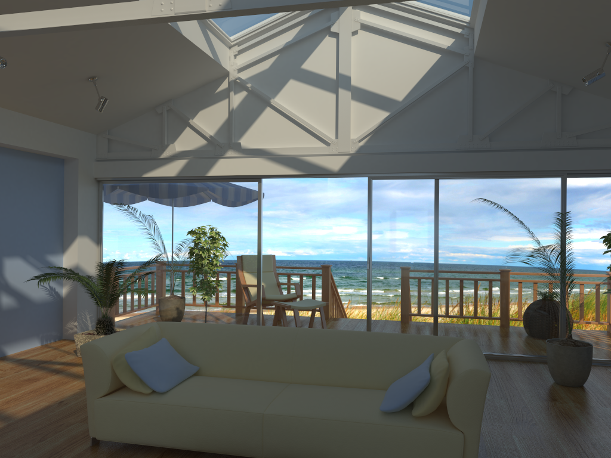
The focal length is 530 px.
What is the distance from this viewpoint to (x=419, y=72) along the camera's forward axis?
588 cm

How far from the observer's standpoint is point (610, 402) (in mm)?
4244

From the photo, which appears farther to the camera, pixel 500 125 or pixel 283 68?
pixel 283 68

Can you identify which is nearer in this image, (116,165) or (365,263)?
(116,165)

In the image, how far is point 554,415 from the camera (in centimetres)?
392

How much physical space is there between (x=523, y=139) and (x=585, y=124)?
61 centimetres

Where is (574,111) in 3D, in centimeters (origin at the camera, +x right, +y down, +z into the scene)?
(280, -122, 551)

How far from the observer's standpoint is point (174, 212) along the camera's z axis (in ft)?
21.6

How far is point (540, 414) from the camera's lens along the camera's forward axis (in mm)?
3951

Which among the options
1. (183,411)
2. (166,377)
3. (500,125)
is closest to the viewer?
(183,411)

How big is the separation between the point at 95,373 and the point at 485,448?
97.0 inches

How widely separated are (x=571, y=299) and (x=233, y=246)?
379 cm

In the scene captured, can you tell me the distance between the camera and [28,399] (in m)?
4.17

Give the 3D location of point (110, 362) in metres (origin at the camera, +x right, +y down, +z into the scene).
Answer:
(-1.20, 0.82, 3.26)

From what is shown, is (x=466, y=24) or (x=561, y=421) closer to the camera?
(x=561, y=421)

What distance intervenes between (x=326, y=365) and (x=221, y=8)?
7.66 ft

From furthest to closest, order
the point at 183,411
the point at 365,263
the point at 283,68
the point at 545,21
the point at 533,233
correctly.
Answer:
1. the point at 365,263
2. the point at 283,68
3. the point at 533,233
4. the point at 545,21
5. the point at 183,411

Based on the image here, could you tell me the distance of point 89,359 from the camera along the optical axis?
3260 mm

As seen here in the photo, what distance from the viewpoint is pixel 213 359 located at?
372 cm

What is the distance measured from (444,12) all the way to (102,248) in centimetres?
498

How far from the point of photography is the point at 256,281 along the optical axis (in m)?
6.33

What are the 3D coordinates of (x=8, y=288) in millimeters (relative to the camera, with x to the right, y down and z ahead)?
(-3160, 637, 5621)

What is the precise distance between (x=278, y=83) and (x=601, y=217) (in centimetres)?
382
